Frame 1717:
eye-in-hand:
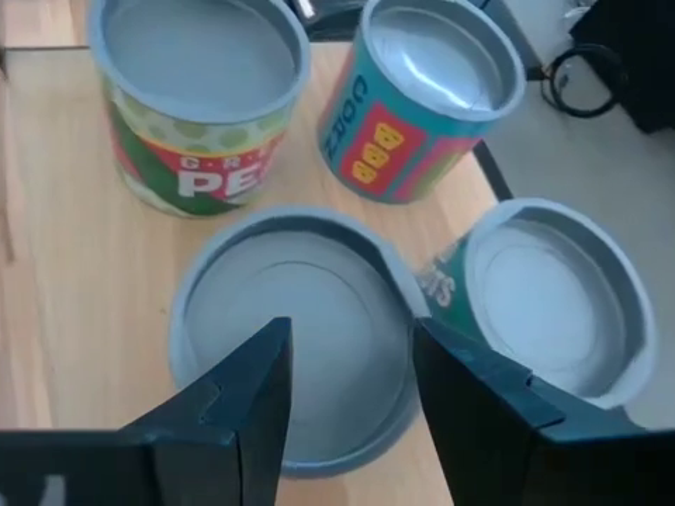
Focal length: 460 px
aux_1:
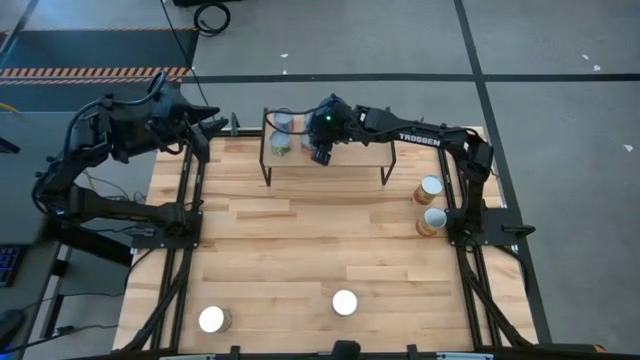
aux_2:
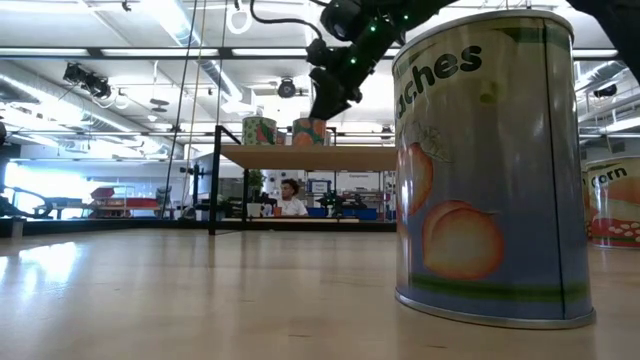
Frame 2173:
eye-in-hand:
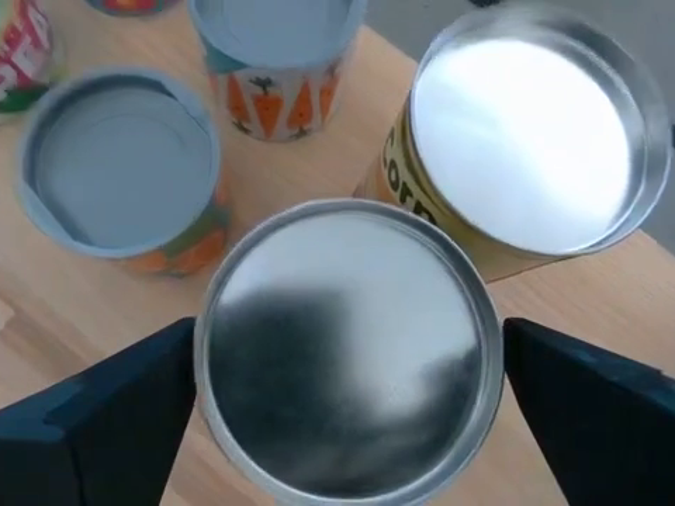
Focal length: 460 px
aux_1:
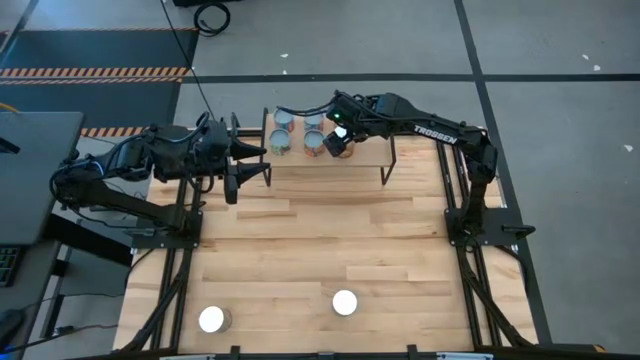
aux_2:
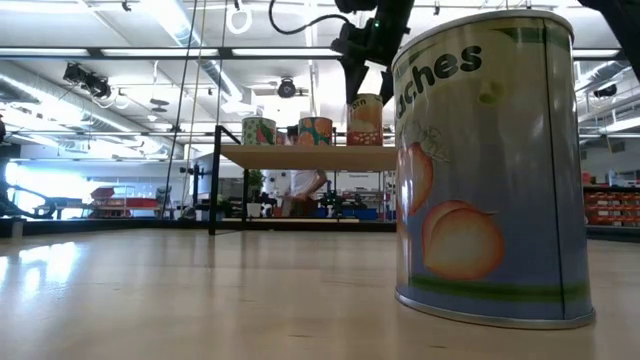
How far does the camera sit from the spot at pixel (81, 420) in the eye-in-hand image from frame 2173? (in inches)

The spot at pixel (81, 420) in the eye-in-hand image from frame 2173 sits about 2.3 inches away.

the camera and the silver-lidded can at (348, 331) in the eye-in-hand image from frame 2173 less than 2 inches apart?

No.

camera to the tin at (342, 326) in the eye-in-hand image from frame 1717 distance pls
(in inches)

Approximately 4.5 inches.

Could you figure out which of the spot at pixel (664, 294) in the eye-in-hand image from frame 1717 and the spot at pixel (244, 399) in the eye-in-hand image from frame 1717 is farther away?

Probably the spot at pixel (664, 294) in the eye-in-hand image from frame 1717.

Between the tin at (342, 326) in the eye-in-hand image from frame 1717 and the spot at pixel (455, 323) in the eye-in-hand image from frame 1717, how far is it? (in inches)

Looks like 1.5 inches.

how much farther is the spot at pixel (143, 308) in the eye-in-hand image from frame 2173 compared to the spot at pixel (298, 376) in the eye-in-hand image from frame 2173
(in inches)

The spot at pixel (143, 308) in the eye-in-hand image from frame 2173 is 3.7 inches farther back.

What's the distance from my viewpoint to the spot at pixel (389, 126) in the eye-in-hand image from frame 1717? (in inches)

6.4 inches.

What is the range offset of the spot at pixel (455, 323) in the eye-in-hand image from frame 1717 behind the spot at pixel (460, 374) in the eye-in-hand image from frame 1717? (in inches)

My estimate is 2.1 inches.

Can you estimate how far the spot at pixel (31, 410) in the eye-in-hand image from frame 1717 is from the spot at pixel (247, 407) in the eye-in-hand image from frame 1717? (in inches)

Straight line: 10.2 inches.

